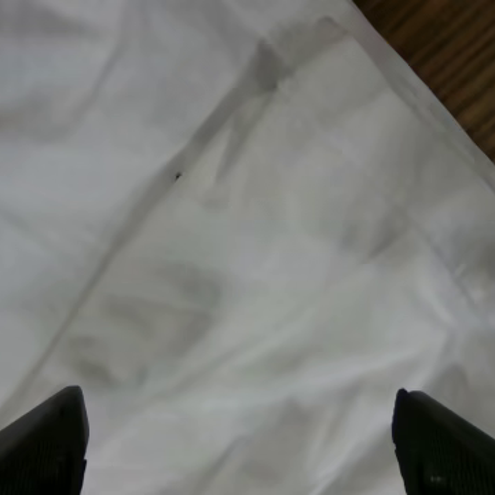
lens-to-white cloth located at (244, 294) distance = 17 centimeters
